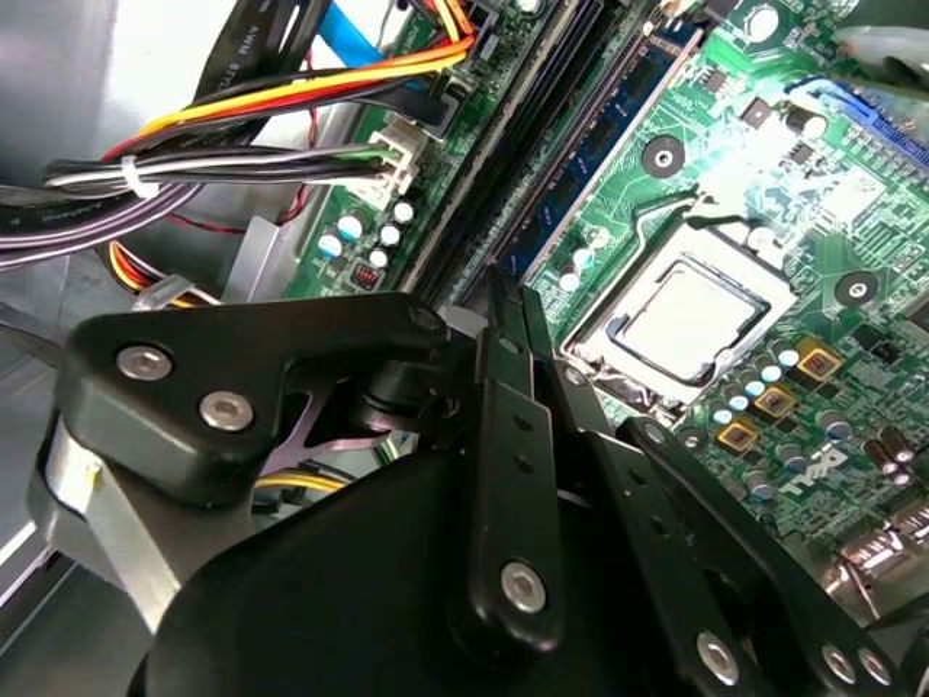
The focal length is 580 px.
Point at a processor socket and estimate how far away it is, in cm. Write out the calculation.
Location: (694, 304)
Opposite edges: (625, 377), (745, 250)
Size in pixels = sqrt((745 - 625)^2 + (377 - 250)^2) = 175 px
Actual size: about 5.5 cm
Depth = focal length * actual size / size in pixels = 580 * 5.5 / 175 = 18.2 cm
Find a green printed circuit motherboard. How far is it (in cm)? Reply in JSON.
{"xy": [714, 218], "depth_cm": 17.1}
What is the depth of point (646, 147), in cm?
16.3
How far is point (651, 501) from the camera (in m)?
0.09
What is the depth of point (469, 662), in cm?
6.1
